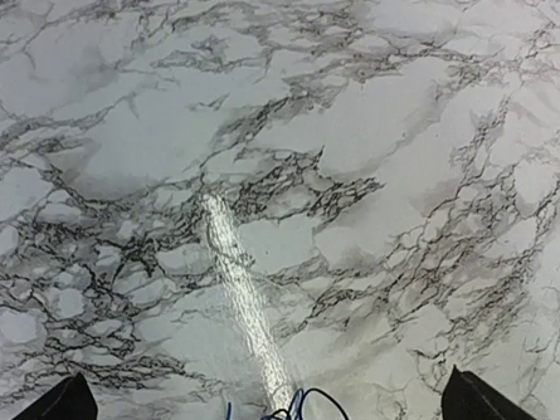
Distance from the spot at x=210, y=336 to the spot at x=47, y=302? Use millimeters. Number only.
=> 120
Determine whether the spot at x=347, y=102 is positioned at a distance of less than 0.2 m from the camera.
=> no
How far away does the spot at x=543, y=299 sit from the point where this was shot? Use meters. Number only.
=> 0.329
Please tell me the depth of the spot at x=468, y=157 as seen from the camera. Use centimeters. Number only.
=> 36.3
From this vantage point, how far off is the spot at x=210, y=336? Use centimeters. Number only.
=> 28.0
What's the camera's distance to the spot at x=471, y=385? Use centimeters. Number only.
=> 8.4
